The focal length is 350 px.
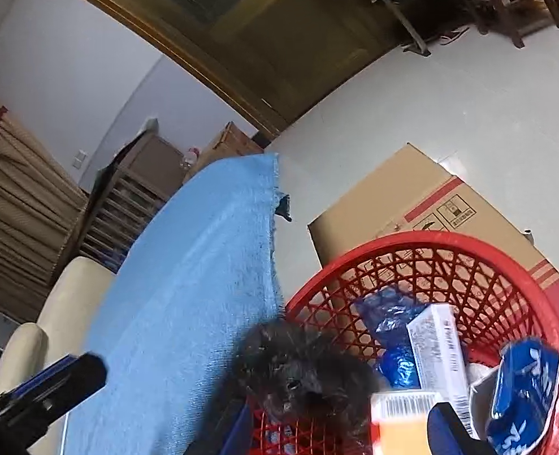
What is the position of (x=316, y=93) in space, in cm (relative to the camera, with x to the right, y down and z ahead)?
(25.0, -106.9, 259.0)

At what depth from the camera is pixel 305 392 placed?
234 mm

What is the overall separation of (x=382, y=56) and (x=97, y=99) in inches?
86.46

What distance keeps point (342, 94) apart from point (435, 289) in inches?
92.78

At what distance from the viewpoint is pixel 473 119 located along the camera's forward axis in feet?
3.81

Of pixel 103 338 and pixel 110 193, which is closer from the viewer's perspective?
pixel 103 338

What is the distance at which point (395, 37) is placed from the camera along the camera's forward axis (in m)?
2.28

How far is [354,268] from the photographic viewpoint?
0.27 m

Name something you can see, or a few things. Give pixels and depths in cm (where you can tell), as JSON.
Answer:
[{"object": "red mesh basket", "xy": [547, 314]}, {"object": "white carton", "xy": [436, 354], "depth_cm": 21.0}, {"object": "cardboard box", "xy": [422, 198], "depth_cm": 44.6}, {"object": "cream chair", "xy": [66, 300], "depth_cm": 101.6}, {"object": "blue-clothed table", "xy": [196, 278], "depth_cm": 35.2}]

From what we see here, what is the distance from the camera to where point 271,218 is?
0.35 metres

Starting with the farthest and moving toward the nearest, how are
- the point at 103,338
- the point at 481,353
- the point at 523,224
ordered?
the point at 523,224
the point at 103,338
the point at 481,353

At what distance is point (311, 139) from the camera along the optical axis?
2194 millimetres

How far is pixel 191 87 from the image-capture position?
247.3 cm

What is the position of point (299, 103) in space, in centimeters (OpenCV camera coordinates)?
(12.7, -99.3, 264.0)

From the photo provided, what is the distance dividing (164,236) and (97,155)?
2.60 meters

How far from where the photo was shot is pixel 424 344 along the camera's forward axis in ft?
0.72

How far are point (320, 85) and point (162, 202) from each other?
56.57 inches

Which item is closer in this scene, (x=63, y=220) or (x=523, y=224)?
(x=523, y=224)
